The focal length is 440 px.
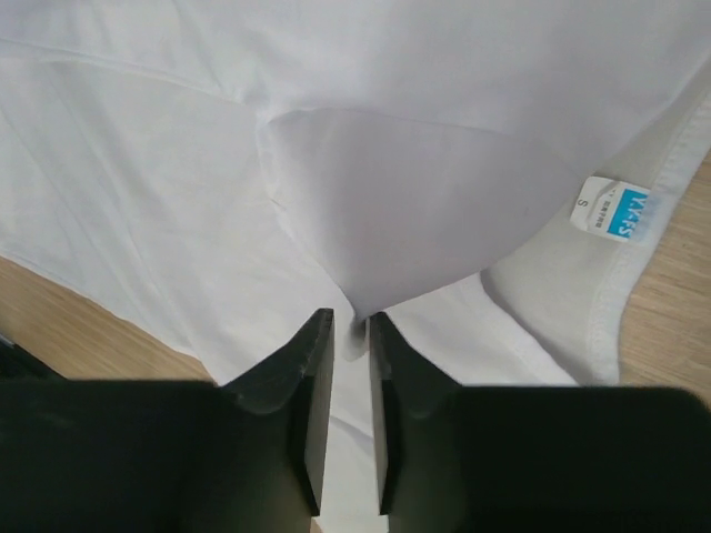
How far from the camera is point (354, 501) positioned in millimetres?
342

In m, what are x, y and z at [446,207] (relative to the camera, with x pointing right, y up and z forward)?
(0.047, 0.032, 0.233)

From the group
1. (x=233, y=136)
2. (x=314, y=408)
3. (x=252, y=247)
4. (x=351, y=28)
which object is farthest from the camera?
(x=252, y=247)

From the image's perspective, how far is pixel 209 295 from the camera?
1.124ft

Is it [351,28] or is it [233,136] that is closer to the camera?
[351,28]

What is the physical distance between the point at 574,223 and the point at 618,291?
0.039 metres

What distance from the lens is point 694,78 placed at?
17.2 cm

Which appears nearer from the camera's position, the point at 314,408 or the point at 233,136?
the point at 314,408

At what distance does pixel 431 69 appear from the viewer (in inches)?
8.47

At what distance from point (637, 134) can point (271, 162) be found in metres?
0.197

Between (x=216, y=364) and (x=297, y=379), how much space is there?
0.308m

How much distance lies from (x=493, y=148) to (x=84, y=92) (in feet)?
1.026

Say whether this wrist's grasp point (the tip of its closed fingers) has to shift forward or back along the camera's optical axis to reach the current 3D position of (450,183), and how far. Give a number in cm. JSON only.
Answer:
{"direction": "forward", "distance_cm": 8.1}

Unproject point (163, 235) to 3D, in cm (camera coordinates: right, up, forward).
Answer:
(-15.4, 2.4, 34.5)

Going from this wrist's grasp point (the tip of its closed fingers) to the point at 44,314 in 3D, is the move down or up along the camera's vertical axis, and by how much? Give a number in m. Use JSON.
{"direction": "down", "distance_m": 0.036}

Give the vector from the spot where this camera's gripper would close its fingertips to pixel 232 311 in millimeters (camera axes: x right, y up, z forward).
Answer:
(-94, -17, 187)

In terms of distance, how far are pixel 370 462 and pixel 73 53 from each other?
38.0cm

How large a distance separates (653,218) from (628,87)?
5.8cm

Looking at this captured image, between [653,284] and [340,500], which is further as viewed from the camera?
[340,500]

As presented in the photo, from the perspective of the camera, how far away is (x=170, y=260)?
35.1 centimetres

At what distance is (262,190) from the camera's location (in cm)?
28.6

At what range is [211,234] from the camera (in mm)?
321

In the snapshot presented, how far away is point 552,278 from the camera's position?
8.69 inches

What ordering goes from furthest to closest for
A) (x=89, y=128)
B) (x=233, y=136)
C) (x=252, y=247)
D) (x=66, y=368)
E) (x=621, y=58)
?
(x=66, y=368) > (x=89, y=128) > (x=252, y=247) > (x=233, y=136) > (x=621, y=58)

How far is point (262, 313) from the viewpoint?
322 millimetres

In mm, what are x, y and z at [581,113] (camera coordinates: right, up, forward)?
(100, 68, 193)

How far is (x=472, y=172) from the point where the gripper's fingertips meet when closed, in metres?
0.118
